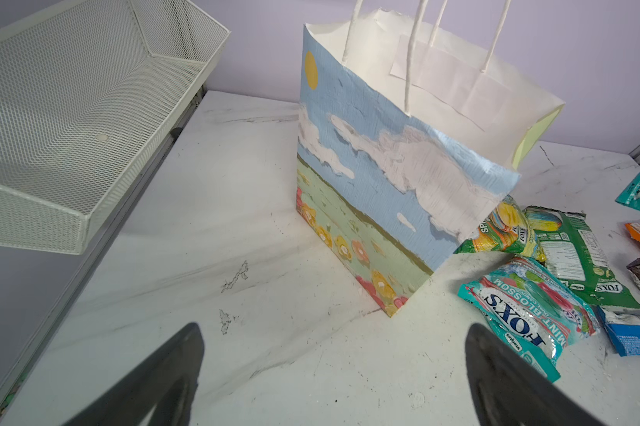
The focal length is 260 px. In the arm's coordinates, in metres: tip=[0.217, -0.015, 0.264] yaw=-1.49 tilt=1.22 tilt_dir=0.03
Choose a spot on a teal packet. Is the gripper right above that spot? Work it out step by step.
Teal packet: pixel (540, 318)
Going straight down, the gripper lands at: (300, 412)
Gap right in the image ≈ 0.291 m
Gap up in the image ≈ 0.081 m
Image right, in the arm's axes = (cos(yaw), sin(yaw)) = (cos(-1.49), sin(-1.49)) = (0.081, -0.997)
Image up, in the arm's axes = (-sin(yaw), cos(yaw)) = (0.997, 0.081)
Move = gap right × image right + gap up × image up = 0.291 × (0.081, -0.997) + 0.081 × (0.997, 0.081) = (0.104, -0.284) m
New position = tip + move = (0.217, -0.015) + (0.104, -0.284) = (0.321, -0.299) m
Length of the move = √(0.104² + (-0.284)²) = 0.302 m
Lined up (within 0.02 m)? 0.302 ≥ 0.02, so no
